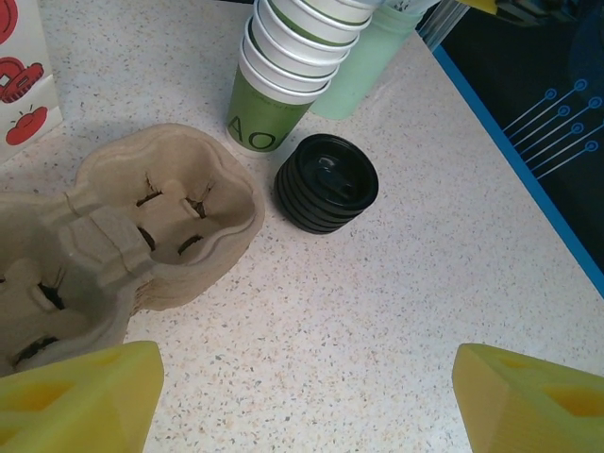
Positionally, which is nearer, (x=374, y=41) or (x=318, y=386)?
(x=318, y=386)

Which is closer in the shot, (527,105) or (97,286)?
(97,286)

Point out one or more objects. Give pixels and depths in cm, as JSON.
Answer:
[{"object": "speckled table", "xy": [396, 302], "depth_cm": 39.5}, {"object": "moulded pulp cup carrier", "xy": [161, 202], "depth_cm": 26.9}]

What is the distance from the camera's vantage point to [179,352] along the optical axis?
0.937 feet

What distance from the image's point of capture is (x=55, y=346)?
0.560 feet

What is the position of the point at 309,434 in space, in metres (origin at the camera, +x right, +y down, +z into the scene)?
(0.006, 0.169, 0.296)

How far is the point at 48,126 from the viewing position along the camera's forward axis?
0.320 metres

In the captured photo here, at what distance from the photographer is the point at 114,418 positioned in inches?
2.87

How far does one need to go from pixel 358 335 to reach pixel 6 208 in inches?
11.49

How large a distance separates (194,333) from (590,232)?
2.166ft

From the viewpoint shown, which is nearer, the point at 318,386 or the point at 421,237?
the point at 318,386

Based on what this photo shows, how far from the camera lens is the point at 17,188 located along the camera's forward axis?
291 millimetres

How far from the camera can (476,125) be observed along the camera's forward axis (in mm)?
646

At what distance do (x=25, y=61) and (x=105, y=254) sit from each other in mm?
170

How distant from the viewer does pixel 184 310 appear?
30.1 cm

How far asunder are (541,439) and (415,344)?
34.0 centimetres

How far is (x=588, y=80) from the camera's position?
1.891 ft

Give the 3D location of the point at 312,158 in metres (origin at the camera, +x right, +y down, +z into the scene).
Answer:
(0.011, -0.067, 0.363)
